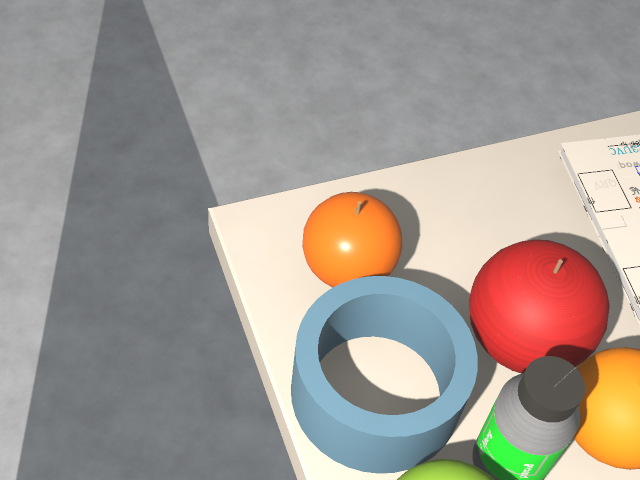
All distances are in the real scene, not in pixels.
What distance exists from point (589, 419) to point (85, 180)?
4.236ft

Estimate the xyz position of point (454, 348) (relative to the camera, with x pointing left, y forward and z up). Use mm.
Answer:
(-74, 516, -60)

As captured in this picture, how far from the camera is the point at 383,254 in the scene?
0.555m

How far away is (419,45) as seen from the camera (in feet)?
6.319

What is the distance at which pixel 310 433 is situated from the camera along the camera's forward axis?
1.712ft

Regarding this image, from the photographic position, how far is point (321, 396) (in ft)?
1.615

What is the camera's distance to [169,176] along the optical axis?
1.667 m

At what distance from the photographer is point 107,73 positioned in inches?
71.23

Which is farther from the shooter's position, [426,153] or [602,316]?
[426,153]

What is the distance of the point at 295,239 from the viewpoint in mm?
612

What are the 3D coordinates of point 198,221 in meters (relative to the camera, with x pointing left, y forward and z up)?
(0.210, 1.612, 0.032)

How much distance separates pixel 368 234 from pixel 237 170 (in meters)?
1.157

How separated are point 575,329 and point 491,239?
12.5 cm

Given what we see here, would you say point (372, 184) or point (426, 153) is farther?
point (426, 153)

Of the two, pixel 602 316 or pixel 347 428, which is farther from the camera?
pixel 602 316

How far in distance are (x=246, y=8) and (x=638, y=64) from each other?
825 mm

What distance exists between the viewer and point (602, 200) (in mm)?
640
